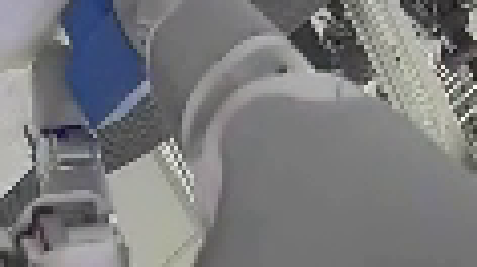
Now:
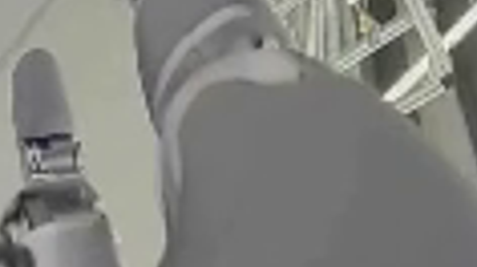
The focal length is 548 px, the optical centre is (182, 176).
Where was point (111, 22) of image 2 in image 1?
out of view
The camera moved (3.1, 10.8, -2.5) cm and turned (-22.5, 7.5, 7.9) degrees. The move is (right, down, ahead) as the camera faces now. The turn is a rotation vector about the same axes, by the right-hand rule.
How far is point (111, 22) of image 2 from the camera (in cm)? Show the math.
In image 1: out of view, so can't triangulate
Estimated depth ≈ 130.9 cm
